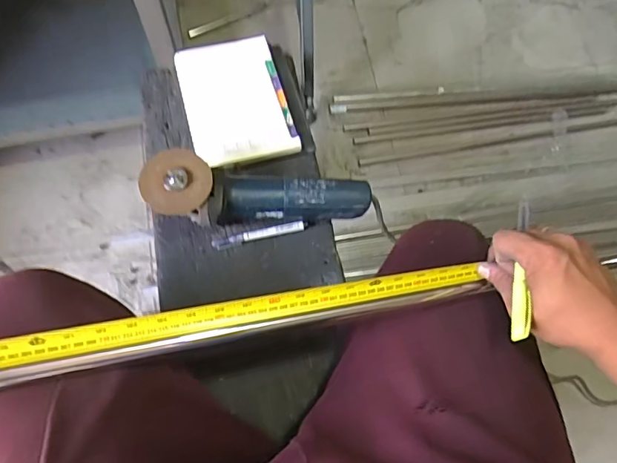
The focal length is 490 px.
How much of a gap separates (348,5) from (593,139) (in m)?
0.718

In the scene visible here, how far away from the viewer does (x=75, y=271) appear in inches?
41.32

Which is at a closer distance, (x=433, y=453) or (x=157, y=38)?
(x=433, y=453)

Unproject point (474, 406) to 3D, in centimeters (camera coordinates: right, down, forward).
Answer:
(15.1, 15.9, 44.5)

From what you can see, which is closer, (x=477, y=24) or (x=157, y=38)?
(x=157, y=38)

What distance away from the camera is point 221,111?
73.3cm

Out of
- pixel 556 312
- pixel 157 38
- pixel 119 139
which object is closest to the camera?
pixel 556 312

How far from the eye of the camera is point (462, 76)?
1.282m

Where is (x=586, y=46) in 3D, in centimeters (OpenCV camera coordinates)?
(73.6, -48.9, 128.8)

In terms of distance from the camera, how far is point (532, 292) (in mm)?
445

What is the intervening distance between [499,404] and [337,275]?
27.7 cm

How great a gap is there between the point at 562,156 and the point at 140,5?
999 mm

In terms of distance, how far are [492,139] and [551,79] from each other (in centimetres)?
23.1

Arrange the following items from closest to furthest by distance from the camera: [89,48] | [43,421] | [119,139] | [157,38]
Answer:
[43,421] → [157,38] → [89,48] → [119,139]

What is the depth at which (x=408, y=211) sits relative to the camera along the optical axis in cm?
113.2

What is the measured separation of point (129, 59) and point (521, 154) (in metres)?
0.936

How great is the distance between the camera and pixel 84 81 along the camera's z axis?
3.358ft

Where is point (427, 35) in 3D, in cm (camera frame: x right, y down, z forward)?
(31.3, -51.4, 128.3)

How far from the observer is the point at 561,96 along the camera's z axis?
1.229 m

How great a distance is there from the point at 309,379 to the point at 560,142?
0.949m

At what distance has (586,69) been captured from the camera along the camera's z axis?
4.165 feet

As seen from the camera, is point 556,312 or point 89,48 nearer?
point 556,312

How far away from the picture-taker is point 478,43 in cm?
129.5
